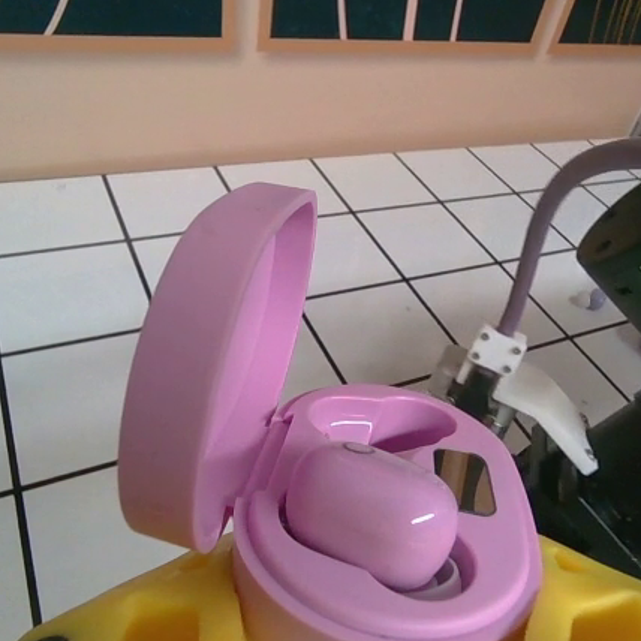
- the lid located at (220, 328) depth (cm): 7.6
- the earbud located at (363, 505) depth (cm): 7.2
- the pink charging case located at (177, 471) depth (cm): 7.7
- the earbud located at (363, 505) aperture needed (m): 0.015
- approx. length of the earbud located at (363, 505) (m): 0.022
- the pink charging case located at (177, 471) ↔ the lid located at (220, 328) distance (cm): 1.9
